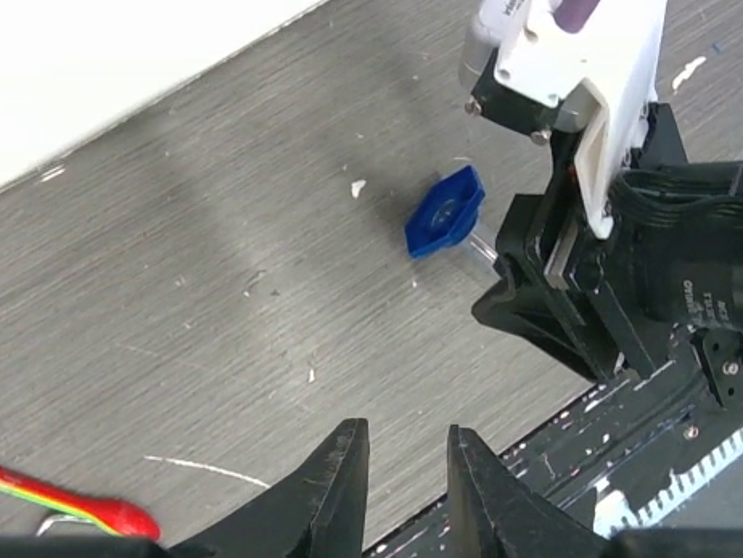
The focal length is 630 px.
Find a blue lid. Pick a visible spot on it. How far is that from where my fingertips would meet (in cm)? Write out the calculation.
Where the fingertips would meet: pixel (404, 434), depth: about 14.9 cm
Blue lid: pixel (439, 224), depth: about 33.5 cm
Ahead = object depth - fingertip depth = 33.5 - 14.9 = 18.6 cm
Right of the fingertips: about 1.6 cm
Down from the fingertips: about -9.0 cm
Distance = sqrt(ahead^2 + right^2 + down^2) = sqrt(18.6^2 + 1.6^2 + (-9.0)^2) = 20.7 cm
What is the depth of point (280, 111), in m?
0.321
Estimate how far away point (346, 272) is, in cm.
35.2
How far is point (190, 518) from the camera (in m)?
0.349
